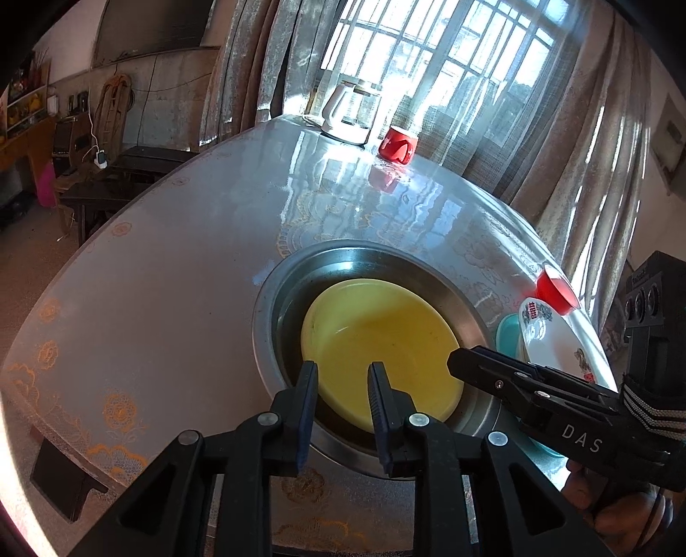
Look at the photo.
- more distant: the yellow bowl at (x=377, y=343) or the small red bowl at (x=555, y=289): small red bowl
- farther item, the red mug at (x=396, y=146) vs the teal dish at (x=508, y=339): red mug
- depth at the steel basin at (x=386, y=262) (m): 0.215
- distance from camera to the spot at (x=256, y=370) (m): 0.170
